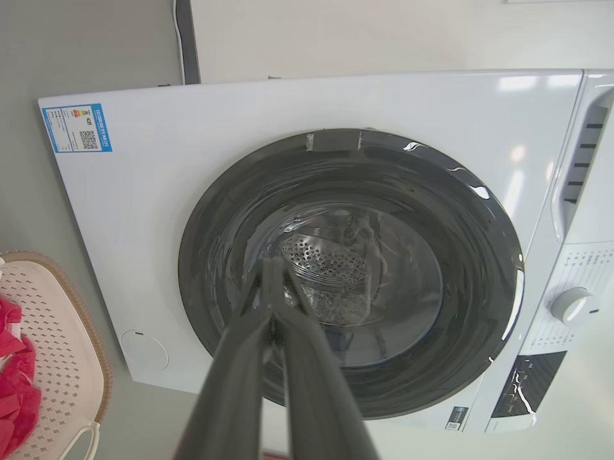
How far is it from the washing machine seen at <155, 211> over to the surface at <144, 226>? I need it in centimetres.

3.2 cm

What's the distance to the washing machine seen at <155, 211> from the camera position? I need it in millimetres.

418 mm

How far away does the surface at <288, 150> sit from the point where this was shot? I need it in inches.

14.6 in

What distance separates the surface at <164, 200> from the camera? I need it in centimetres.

41.3 cm

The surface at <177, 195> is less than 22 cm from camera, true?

no

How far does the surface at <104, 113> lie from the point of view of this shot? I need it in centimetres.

36.7 cm

